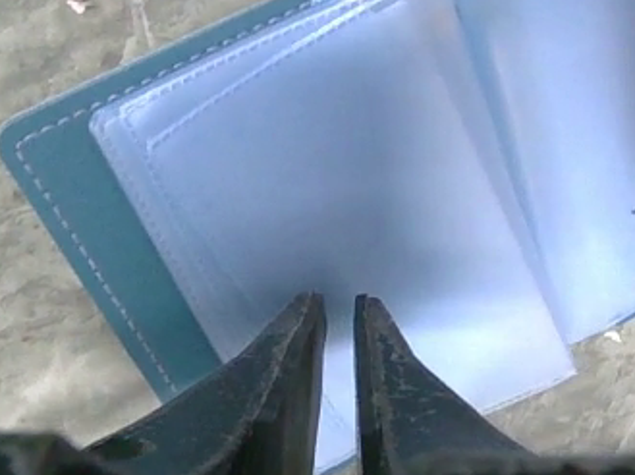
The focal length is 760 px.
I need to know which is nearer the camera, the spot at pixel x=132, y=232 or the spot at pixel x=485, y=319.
spot at pixel x=132, y=232
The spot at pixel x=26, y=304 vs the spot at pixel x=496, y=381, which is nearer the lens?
spot at pixel x=26, y=304
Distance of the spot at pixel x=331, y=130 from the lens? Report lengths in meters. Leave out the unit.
0.138
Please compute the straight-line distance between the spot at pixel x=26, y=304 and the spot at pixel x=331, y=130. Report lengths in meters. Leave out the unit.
0.067
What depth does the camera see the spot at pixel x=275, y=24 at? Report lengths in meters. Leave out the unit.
0.132
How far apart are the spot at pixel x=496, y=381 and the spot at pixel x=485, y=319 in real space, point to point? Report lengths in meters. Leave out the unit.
0.022
